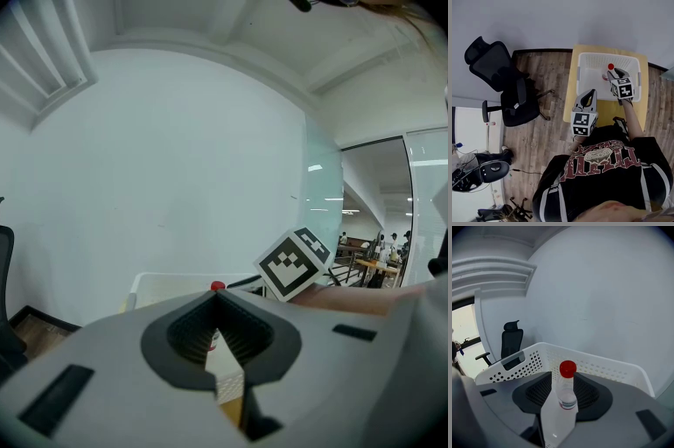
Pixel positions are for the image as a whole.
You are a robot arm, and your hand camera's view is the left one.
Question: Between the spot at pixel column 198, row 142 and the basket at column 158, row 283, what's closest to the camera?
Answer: The basket at column 158, row 283

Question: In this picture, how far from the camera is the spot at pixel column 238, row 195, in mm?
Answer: 923 mm

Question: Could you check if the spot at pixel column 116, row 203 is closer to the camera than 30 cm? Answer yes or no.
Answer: No

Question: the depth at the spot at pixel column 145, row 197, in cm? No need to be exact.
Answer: 69 cm

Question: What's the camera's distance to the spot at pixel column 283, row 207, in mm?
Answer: 1104 mm

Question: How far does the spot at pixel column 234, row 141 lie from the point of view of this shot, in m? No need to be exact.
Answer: 0.87 m

